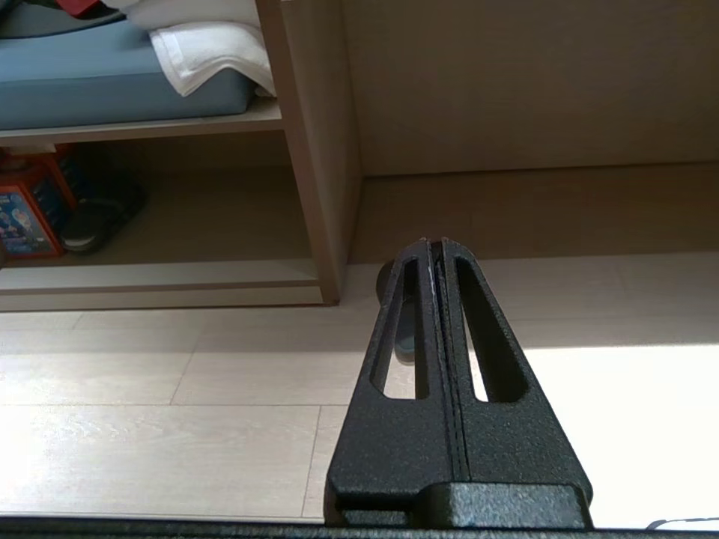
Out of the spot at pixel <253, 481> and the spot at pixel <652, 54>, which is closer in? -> The spot at pixel <253, 481>.
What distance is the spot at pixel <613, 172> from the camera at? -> 1331mm.
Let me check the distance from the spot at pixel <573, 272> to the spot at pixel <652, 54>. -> 603mm.
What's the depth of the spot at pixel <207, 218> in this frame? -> 1270mm.
